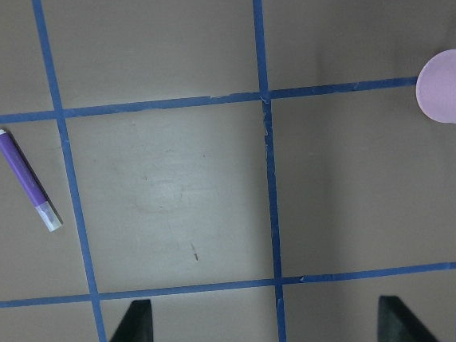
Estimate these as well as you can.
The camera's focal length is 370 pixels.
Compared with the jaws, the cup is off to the right.
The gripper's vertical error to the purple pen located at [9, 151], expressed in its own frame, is 5 cm up.
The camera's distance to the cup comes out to 35 cm.
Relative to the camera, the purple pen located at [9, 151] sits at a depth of 43 cm.
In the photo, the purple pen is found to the left of the gripper.
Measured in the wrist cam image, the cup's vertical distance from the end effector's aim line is 12 cm up.
